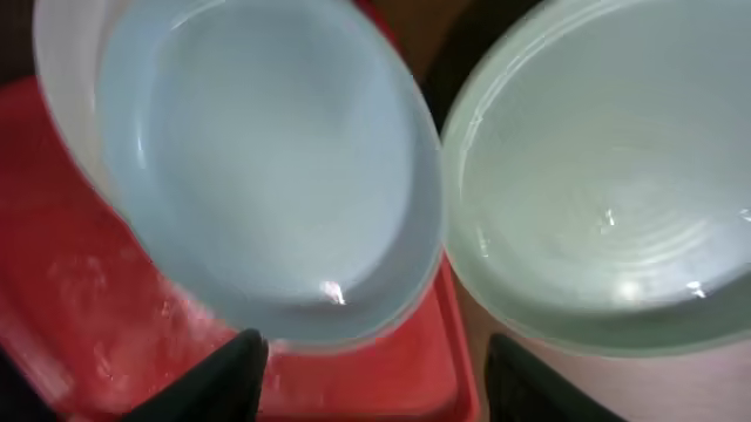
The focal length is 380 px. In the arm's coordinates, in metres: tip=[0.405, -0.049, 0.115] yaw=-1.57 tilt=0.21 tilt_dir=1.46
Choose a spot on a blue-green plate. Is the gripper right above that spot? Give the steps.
Blue-green plate: at (259, 176)
Where the gripper would land: (418, 192)
Offset right in the image ≈ -0.092 m
Offset up in the image ≈ 0.000 m
Image right, in the arm's axes = (cos(yaw), sin(yaw)) = (cos(-1.57), sin(-1.57)) = (0.001, -1.000)
Image up, in the arm's axes = (-sin(yaw), cos(yaw)) = (1.000, 0.001)
Move = offset right × image right + offset up × image up = -0.092 × (0.001, -1.000) + 0.000 × (1.000, 0.001) = (0.000, 0.092) m
New position = tip + move = (0.405, -0.049) + (0.000, 0.092) = (0.405, 0.043) m
Distance to move = √(0.000² + 0.092²) = 0.092 m
Lined up (within 0.02 m)? 0.092 ≥ 0.02, so no
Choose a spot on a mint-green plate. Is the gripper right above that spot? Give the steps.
Mint-green plate: at (610, 176)
Where the gripper would land: (418, 192)
Offset right in the image ≈ 0.091 m
Offset up in the image ≈ 0.014 m
Image right, in the arm's axes = (cos(yaw), sin(yaw)) = (cos(-1.57), sin(-1.57)) = (0.001, -1.000)
Image up, in the arm's axes = (-sin(yaw), cos(yaw)) = (1.000, 0.001)
Move = offset right × image right + offset up × image up = 0.091 × (0.001, -1.000) + 0.014 × (1.000, 0.001) = (0.014, -0.091) m
New position = tip + move = (0.405, -0.049) + (0.014, -0.091) = (0.419, -0.140) m
Distance to move = √(0.014² + (-0.091)²) = 0.092 m
Lined up (within 0.02 m)? 0.092 ≥ 0.02, so no
